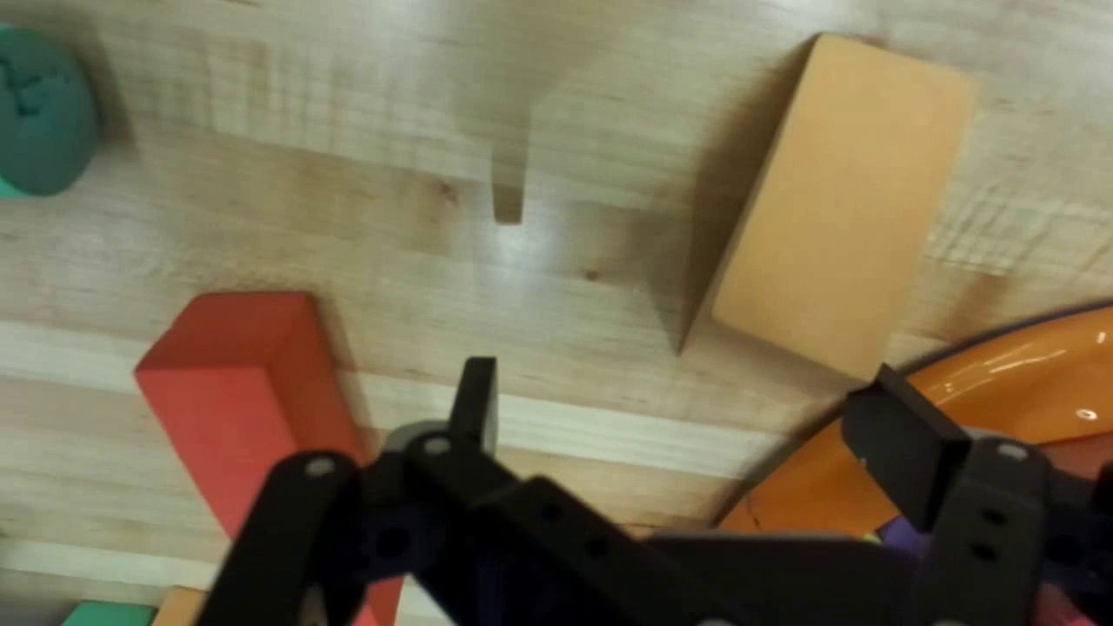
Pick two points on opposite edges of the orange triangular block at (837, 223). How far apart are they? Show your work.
True size ≈ 3.9 cm
Endpoints: (753, 187), (924, 260)
Apparent size = √((924 − 753)² + (260 − 187)²) = 186 px
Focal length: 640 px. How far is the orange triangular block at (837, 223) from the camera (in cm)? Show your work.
Depth = focal length × true size ÷ apparent size = 640 × 3.9 ÷ 186 = 13.4 cm
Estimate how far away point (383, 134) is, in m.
0.166
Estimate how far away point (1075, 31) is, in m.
0.145
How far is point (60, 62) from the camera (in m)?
0.151
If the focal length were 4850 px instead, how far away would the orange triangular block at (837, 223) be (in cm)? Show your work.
Depth = focal length × true size ÷ apparent size = 4850 × 3.9 ÷ 186 = 101.7 cm
